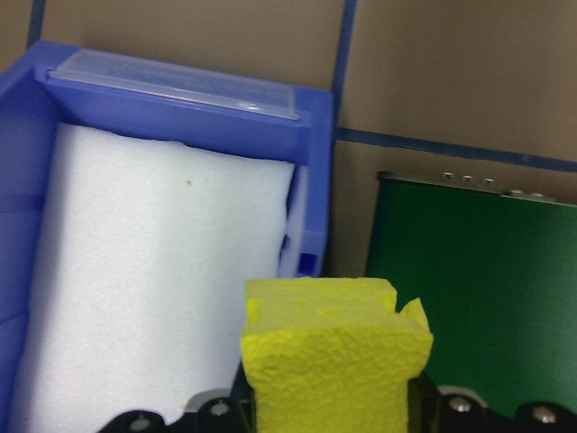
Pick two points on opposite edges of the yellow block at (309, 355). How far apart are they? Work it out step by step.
Actual size ≈ 5.6 cm
Endpoints: (242, 355), (429, 355)
Size in the image = 429 - 242 = 187 px
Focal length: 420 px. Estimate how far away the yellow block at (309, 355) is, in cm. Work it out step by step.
Distance from the camera = focal length * actual size / size in the image = 420 * 5.6 / 187 = 12.6 cm
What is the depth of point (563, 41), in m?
0.35
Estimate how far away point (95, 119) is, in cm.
29.8
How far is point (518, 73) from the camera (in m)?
0.35
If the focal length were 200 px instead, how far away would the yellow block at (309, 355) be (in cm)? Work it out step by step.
Distance from the camera = focal length * actual size / size in the image = 200 * 5.6 / 187 = 6.0 cm
